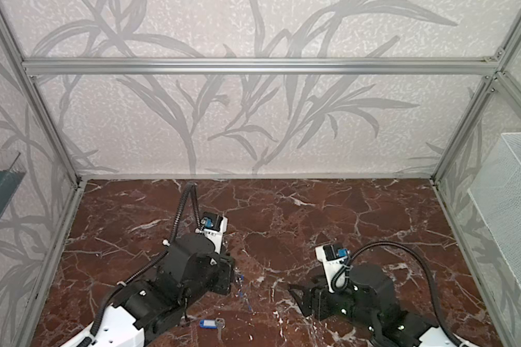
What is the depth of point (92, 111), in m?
1.091
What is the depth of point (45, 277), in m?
1.052
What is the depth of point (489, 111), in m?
1.051
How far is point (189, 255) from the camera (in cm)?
55.7
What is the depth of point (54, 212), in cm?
118.7
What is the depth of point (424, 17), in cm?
90.7
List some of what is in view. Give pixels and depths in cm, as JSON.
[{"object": "aluminium frame crossbar", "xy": [455, 67], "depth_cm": 97.6}]
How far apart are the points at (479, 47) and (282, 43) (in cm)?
49.4
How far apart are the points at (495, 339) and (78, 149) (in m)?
1.251
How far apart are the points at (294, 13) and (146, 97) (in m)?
0.449
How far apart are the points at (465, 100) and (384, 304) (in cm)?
75.6
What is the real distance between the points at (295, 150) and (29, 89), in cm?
76.9
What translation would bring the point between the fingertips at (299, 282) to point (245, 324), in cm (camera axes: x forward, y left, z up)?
9.4, 11.5, -11.9
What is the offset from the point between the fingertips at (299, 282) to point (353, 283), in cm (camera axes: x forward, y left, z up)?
-18.4, -6.3, 3.2
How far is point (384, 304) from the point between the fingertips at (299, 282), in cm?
22.9
